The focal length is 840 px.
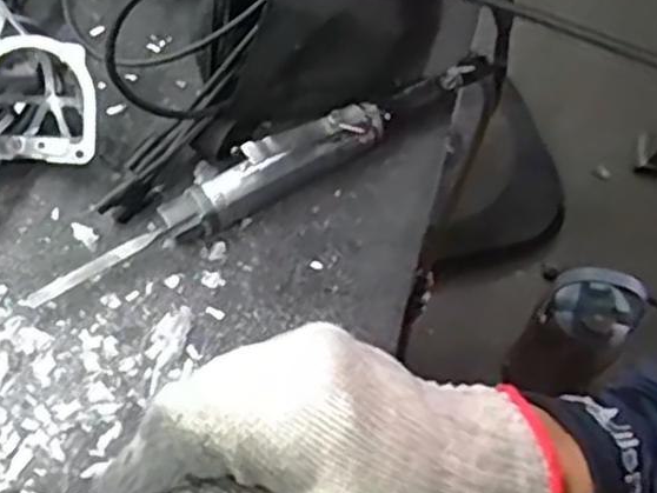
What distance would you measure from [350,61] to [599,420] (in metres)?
0.319

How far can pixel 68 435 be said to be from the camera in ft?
1.560

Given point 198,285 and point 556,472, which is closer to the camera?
point 556,472

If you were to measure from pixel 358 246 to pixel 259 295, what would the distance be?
0.070m

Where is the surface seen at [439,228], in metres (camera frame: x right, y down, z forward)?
(0.159, -0.029, 1.251)

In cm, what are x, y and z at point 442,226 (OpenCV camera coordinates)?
(16.3, -3.3, 125.0)

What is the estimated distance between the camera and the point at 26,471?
0.465m

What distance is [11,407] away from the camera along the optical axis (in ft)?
1.579

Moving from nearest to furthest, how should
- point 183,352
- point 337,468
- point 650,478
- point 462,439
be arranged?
point 337,468
point 462,439
point 650,478
point 183,352

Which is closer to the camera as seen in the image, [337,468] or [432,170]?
[337,468]

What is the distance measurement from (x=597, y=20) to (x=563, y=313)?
5.662ft

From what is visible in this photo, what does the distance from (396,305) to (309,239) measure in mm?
68

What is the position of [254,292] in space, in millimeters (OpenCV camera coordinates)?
(-46, 27, 514)

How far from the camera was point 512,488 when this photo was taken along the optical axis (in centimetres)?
29.9

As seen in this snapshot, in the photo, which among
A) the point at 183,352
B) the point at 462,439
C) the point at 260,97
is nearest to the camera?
the point at 462,439

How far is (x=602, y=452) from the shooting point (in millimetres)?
327

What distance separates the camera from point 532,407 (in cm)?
33.5

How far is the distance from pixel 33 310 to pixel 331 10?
266mm

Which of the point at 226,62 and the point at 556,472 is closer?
the point at 556,472

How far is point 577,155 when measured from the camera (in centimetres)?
152.0

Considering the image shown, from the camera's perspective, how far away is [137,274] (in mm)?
520

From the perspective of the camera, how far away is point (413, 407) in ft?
0.950

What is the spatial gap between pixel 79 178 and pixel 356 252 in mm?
189
